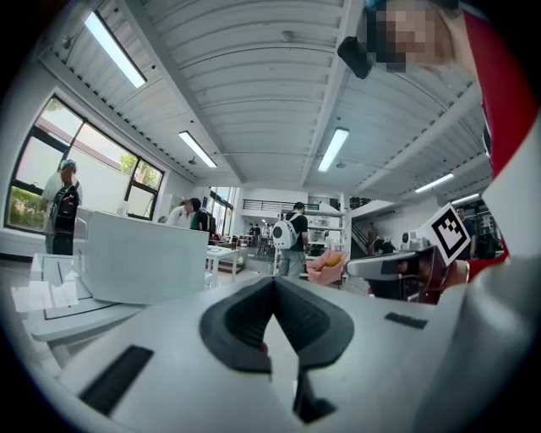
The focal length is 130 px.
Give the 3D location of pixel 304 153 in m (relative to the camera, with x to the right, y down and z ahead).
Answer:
(0.755, -1.367, 2.623)

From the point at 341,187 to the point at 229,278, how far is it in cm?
415.8

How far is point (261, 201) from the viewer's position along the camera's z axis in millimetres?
5336

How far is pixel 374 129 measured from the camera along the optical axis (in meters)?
1.621

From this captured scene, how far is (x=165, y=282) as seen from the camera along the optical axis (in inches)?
11.18

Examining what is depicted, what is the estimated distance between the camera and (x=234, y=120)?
1.846 meters

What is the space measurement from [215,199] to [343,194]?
4736mm

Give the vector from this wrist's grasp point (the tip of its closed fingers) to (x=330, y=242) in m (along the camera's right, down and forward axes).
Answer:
(1.510, 0.637, 2.954)

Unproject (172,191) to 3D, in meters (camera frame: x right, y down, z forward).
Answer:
(-2.945, -0.711, 3.259)

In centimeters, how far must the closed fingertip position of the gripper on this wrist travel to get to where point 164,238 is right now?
35.6

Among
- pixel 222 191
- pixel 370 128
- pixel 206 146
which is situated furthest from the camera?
pixel 222 191

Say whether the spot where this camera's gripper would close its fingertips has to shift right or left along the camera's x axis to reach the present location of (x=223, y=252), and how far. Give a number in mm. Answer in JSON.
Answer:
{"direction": "left", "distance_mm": 675}

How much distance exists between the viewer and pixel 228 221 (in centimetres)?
513.1

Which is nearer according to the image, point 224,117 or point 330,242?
point 224,117

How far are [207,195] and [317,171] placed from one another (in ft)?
13.595

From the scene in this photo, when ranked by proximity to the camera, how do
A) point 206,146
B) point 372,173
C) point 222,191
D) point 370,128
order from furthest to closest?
point 222,191, point 372,173, point 206,146, point 370,128

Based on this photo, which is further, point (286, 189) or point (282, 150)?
point (286, 189)

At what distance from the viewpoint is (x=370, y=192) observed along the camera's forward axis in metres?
3.689

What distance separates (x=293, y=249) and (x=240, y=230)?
3.628m

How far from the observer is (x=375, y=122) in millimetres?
1463

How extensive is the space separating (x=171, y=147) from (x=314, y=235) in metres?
4.329

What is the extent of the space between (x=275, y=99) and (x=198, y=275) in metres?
2.135

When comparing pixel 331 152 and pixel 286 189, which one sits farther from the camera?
pixel 286 189

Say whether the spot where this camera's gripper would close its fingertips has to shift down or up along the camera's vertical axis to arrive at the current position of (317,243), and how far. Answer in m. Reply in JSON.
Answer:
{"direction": "down", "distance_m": 0.650}

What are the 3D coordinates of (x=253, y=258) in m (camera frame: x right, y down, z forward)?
(-0.508, 1.265, 3.629)

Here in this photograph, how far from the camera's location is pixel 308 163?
105.62 inches

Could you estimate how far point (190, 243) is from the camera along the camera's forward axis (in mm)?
354
